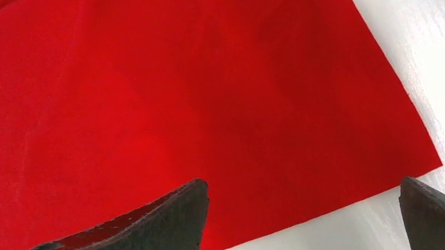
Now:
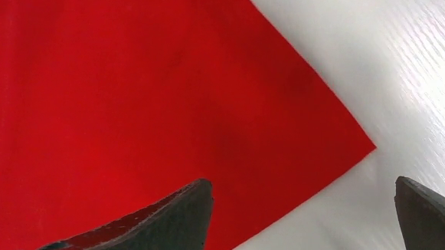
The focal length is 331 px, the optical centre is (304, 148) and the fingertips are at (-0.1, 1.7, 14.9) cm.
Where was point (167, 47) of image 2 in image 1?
[250, 26]
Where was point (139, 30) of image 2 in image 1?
[226, 2]
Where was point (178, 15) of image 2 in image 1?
out of view
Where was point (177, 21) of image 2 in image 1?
[267, 0]
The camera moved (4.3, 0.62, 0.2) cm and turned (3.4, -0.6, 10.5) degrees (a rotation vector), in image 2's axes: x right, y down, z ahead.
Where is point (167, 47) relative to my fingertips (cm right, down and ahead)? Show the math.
Match in image 1: (250, 26)
Lens distortion: small
With the camera's turn undone = (250, 26) rotated by (-3.4, 0.6, -10.5) degrees = (235, 59)
Shift in x = 235 - 167 = 68 px
Pixels from centre = 235 - 304 = -69 px
Depth = (focal length × move right - pixels from centre × move ahead) / shift = (331 × 4.3 - (-69) × 0.2) / 68 = (1423.3 - (-13.8)) / 68 = 1437.1 / 68 = 21.1 cm
Right of the camera = (x - centre x) × depth / focal length = (167 - 304) × 21.1 / 331 = -8.7 cm
Down from the camera = (y - centre y) × depth / focal length = (47 - 148) × 21.1 / 331 = -6.4 cm
From the fingertips = (right, down, depth) - fingertips = (-8.7, -6.4, 21.1) - (-0.1, 1.7, 14.9) = (-8.6, -8.1, 6.2) cm
Is that point where the fingertips would close? no
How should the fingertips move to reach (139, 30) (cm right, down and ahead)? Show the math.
Match in image 1: (226, 2)
Lens distortion: small
With the camera's turn undone = (226, 2) rotated by (-3.4, 0.6, -10.5) degrees = (208, 41)
Shift in x = 208 - 139 = 69 px
Pixels from centre = 208 - 304 = -96 px
Depth = (focal length × move right - pixels from centre × move ahead) / shift = (331 × 4.3 - (-96) × 0.2) / 69 = (1423.3 - (-19.2)) / 69 = 1442.5 / 69 = 20.9 cm
Right of the camera ≈ -10.5 cm
Down from the camera ≈ -7.6 cm
From the fingertips = (right, down, depth) - fingertips = (-10.5, -7.6, 20.9) - (-0.1, 1.7, 14.9) = (-10.4, -9.3, 6.0) cm
Is that point where the fingertips would close? no
